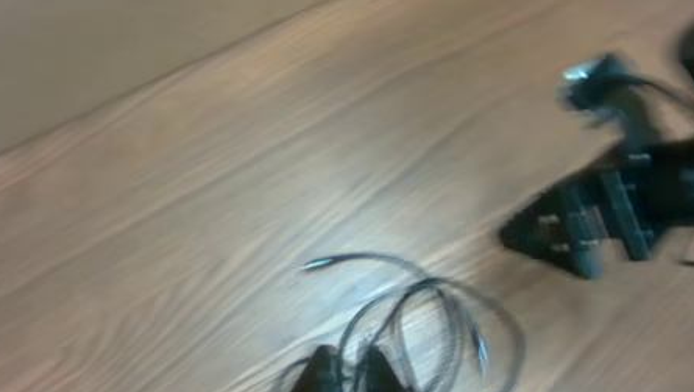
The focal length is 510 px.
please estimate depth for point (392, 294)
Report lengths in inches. Around 21.8 in.
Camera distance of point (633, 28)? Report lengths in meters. The depth is 0.710 m.
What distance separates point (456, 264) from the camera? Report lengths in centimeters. About 56.8 cm.
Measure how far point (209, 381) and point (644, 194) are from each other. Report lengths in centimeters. Close to 42.6 cm.
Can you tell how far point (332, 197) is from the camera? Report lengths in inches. Around 23.5 in.
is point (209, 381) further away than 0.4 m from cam yes
